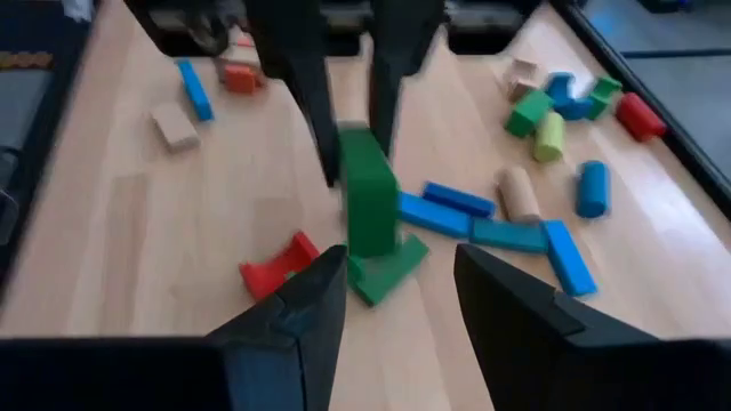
### Where would you grab the light green block at pixel [549, 136], its right or left side, to pull it in toward the middle of the image?
a) right
b) left
b

### Compared with the left side of the image, does the right side show more or less of the red block at pixel [637, 118]?
a) more
b) less
a

